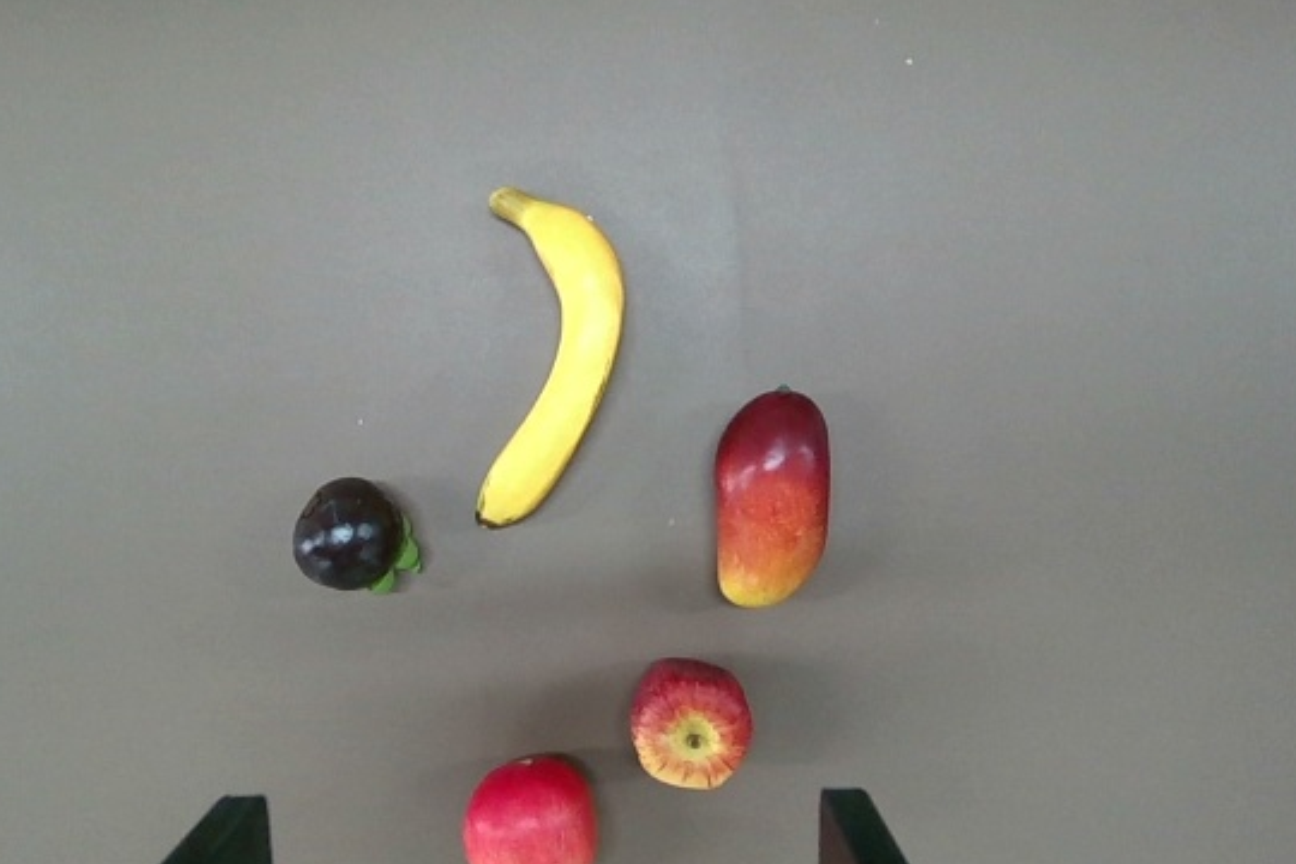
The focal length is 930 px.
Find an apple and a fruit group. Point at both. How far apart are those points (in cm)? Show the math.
Apple: pixel (694, 721), depth ≈ 49.9 cm
Fruit group: pixel (536, 824), depth ≈ 50.4 cm
Gap in the image plane ≈ 10.3 cm
Depth gap = 50.4 - 49.9 = 0.5 cm
Total distance = √(gap in the image plane² + depth gap²) = √(10.3² + 0.5²) = 10.3 cm
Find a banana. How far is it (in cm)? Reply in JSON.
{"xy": [560, 366], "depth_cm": 50.9}
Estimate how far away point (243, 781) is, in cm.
56.7
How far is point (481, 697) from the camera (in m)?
0.56
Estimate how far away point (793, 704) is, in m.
0.56
